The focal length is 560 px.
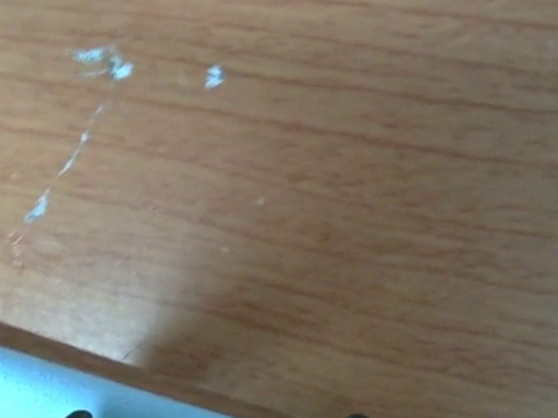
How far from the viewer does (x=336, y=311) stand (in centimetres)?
9.5

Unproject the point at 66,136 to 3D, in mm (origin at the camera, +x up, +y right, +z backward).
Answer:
(13, -38, -97)

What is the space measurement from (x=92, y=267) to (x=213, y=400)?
3.3 centimetres

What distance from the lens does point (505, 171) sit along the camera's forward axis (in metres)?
0.09

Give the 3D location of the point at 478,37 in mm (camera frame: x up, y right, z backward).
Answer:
(25, 29, -89)

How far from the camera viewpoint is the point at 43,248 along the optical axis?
100mm

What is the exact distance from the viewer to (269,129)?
9.3 centimetres

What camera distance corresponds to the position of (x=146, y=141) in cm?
9.6

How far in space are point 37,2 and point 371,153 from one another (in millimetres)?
63

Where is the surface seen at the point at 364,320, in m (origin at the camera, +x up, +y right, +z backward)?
(-0.019, 0.014, -0.094)

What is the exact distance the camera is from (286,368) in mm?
96

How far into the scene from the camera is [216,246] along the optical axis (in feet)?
0.32

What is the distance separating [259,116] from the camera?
9.3cm

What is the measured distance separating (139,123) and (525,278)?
6.8cm

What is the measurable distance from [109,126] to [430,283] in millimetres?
60

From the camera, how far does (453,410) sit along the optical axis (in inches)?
3.69
